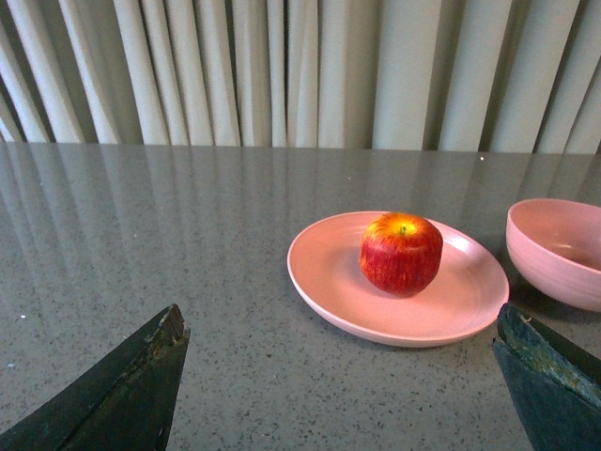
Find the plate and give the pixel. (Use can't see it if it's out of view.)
column 329, row 291
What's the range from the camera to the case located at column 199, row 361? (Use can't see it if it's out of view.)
can't see it
